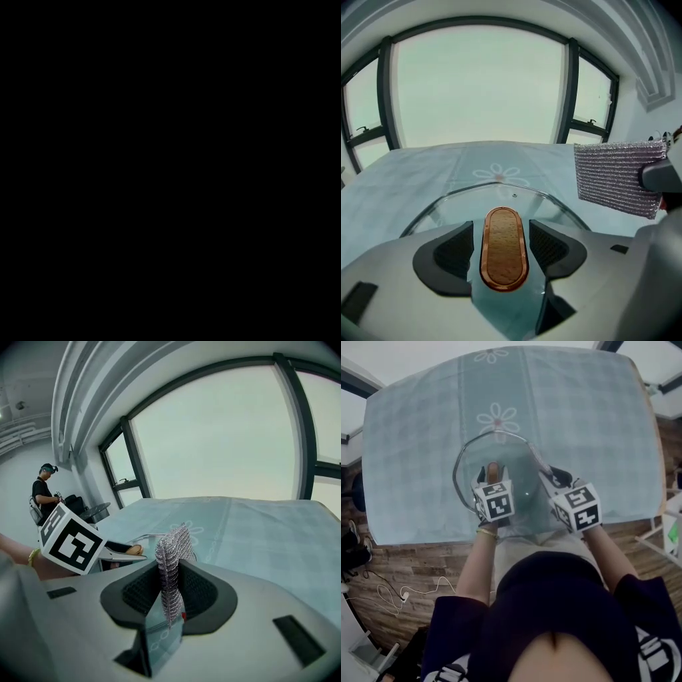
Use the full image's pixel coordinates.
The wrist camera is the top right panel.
1. Seen from the camera, which is farther off, the surface at (495, 200) or the surface at (455, 116)?
The surface at (455, 116)
2. Depth-wise, which is further back, the handle at (504, 248) or the surface at (571, 126)?
The surface at (571, 126)
3. Of the surface at (482, 121) and the surface at (498, 201), is the latter farther from the camera? Write 1 for yes and 0 for no.
0
4. Find out if the surface at (489, 254) is farther than 100 millimetres from the camera
Write 1 for yes and 0 for no.
0
5. The surface at (441, 183) is how far from the camera?
221 millimetres
